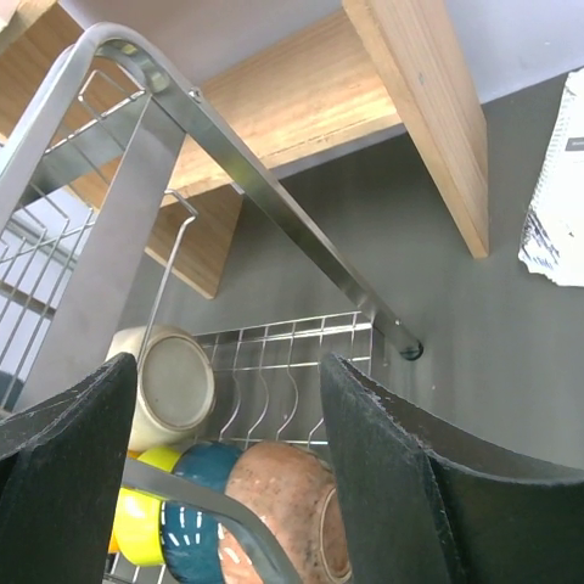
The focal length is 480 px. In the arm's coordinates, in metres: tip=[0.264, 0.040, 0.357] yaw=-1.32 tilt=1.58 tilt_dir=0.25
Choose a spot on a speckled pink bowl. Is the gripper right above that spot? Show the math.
Speckled pink bowl: at (281, 481)
Spot straight below the gripper: (495, 557)
Error right in the image ≈ -0.099 m
Error up in the image ≈ 0.038 m
Image right, in the arm's axes = (cos(yaw), sin(yaw)) = (cos(-1.32), sin(-1.32)) = (0.248, -0.969)
Image up, in the arm's axes = (-sin(yaw), cos(yaw)) = (0.969, 0.248)
Move = error right × image right + error up × image up = -0.099 × (0.248, -0.969) + 0.038 × (0.969, 0.248) = (0.012, 0.105) m
Target = tip + move = (0.264, 0.040) + (0.012, 0.105) = (0.276, 0.145) m
Length of the move = √(0.012² + 0.105²) = 0.106 m
Lined up (within 0.02 m)? 0.106 ≥ 0.02, so no
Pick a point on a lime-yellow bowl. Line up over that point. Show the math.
Lime-yellow bowl: at (138, 514)
Spot straight below the gripper: (495, 557)
Error right in the image ≈ -0.263 m
Error up in the image ≈ 0.047 m
Image right, in the arm's axes = (cos(yaw), sin(yaw)) = (cos(-1.32), sin(-1.32)) = (0.248, -0.969)
Image up, in the arm's axes = (-sin(yaw), cos(yaw)) = (0.969, 0.248)
Move = error right × image right + error up × image up = -0.263 × (0.248, -0.969) + 0.047 × (0.969, 0.248) = (-0.020, 0.267) m
Target = tip + move = (0.264, 0.040) + (-0.020, 0.267) = (0.244, 0.307) m
Length of the move = √((-0.020)² + 0.267²) = 0.268 m
Lined up before moving (within 0.02 m)? 0.268 ≥ 0.02, so no
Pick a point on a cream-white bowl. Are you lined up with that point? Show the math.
Cream-white bowl: at (175, 383)
Spot straight below the gripper: (495, 557)
Error right in the image ≈ -0.244 m
Error up in the image ≈ 0.181 m
Image right, in the arm's axes = (cos(yaw), sin(yaw)) = (cos(-1.32), sin(-1.32)) = (0.248, -0.969)
Image up, in the arm's axes = (-sin(yaw), cos(yaw)) = (0.969, 0.248)
Move = error right × image right + error up × image up = -0.244 × (0.248, -0.969) + 0.181 × (0.969, 0.248) = (0.115, 0.281) m
Target = tip + move = (0.264, 0.040) + (0.115, 0.281) = (0.379, 0.321) m
Length of the move = √(0.115² + 0.281²) = 0.304 m
Lined up (within 0.02 m)? 0.304 ≥ 0.02, so no
